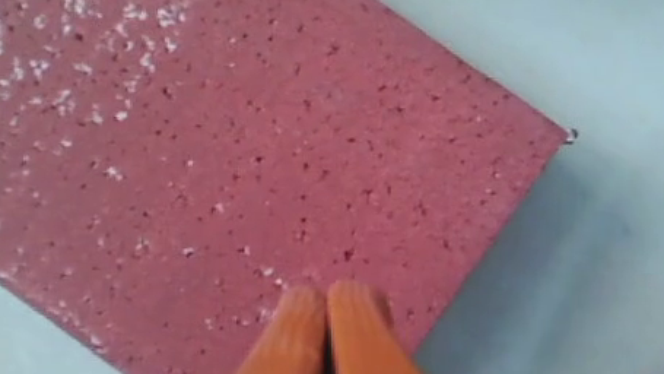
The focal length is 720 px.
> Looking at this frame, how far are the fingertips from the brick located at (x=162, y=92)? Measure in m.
0.094 meters
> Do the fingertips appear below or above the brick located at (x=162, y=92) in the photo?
below
